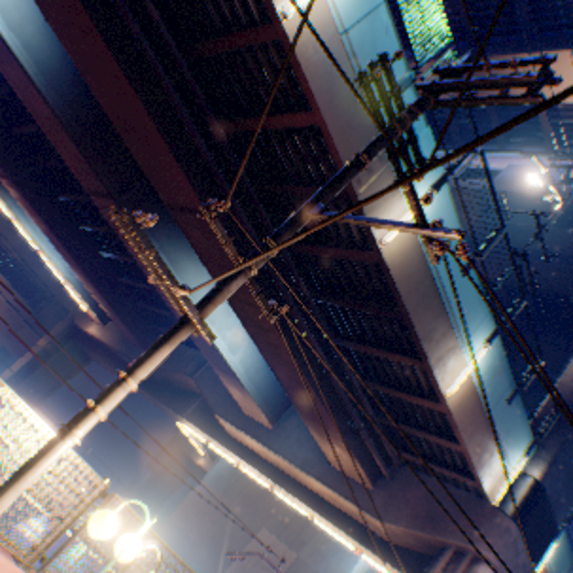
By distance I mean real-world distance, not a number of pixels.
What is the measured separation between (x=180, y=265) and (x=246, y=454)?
982 centimetres

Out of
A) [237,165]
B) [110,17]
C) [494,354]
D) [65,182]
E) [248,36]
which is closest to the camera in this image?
[248,36]

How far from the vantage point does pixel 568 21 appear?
75.0 ft

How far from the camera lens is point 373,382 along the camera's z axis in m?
17.8

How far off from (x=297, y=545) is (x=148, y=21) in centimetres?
2732

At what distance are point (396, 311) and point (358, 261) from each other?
4.82 ft

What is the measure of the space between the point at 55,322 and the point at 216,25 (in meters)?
44.0

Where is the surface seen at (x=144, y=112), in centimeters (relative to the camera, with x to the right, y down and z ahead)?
(-306, -373, 1285)

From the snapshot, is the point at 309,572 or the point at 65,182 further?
the point at 309,572

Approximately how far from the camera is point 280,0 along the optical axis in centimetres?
1027

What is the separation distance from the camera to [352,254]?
13.9 m

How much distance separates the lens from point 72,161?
1868 centimetres

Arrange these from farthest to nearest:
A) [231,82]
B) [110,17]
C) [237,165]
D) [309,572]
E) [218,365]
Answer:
[309,572], [218,365], [237,165], [231,82], [110,17]

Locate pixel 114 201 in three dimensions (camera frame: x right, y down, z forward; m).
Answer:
(-5.36, -2.64, 18.53)

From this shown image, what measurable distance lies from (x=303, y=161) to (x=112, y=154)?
24.2 feet

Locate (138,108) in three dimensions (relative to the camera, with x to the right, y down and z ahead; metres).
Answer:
(-3.20, -3.84, 12.92)

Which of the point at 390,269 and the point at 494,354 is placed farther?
the point at 494,354

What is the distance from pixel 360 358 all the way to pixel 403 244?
5427mm

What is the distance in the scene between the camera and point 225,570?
106 ft

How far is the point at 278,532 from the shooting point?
32.8m

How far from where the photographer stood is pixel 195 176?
45.2ft

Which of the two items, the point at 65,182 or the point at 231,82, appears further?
the point at 65,182

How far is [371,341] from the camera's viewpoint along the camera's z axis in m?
16.7
